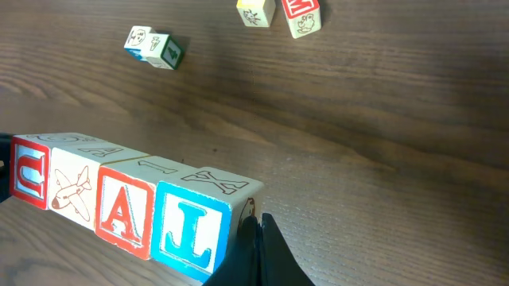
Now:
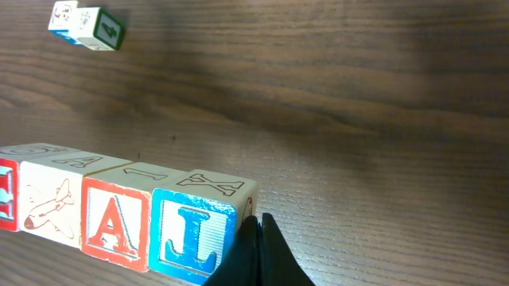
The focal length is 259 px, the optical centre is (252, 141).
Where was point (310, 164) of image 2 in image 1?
[331, 188]
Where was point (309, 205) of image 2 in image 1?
[327, 223]
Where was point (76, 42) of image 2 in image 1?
[142, 59]
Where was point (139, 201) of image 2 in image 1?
moved
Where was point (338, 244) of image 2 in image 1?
[348, 261]
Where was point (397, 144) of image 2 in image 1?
[409, 180]
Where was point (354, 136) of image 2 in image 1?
[372, 169]
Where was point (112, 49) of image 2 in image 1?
[171, 68]
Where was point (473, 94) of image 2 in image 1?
[481, 146]
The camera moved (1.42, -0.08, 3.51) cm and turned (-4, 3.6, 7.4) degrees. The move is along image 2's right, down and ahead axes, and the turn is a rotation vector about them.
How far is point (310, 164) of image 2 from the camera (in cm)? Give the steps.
In image 1: (331, 188)
Lens distortion: small
Without the rotation = (331, 188) rotated by (4, -3.6, -7.4) degrees = (317, 160)
Parallax in x = 317 - 310 = 7 px, too small to triangulate
Estimated depth: about 18.9 cm
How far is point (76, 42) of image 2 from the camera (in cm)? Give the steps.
In image 1: (142, 59)
Lens distortion: small
Without the rotation = (142, 59) rotated by (4, -3.6, -7.4) degrees = (108, 53)
Parallax in x = 108 - 76 = 32 px
Pixels from centre = 108 - 252 = -144 px
Depth = (focal length * move right - pixels from centre * move ahead) / parallax = (259 * 1.42 - (-144) * 3.51) / 32 = (367.78 - (-505.44)) / 32 = 873.22 / 32 = 27.3 cm
